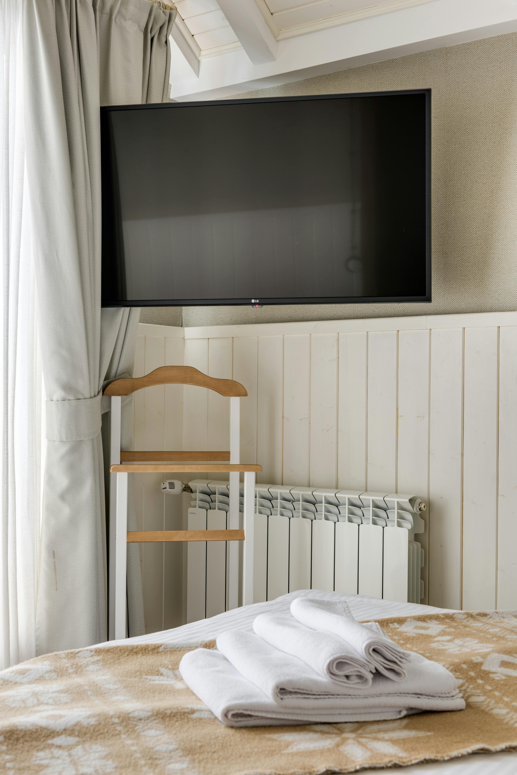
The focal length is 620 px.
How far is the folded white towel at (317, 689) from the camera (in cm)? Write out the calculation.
Edge pixels: (222, 653), (457, 684)
True size ~ 34.4 cm
Size in the image = sqrt((457 - 222)**2 + (684 - 653)**2) = 237 px
Depth = focal length * true size / size in the image = 620 * 34.4 / 237 = 90.0 cm
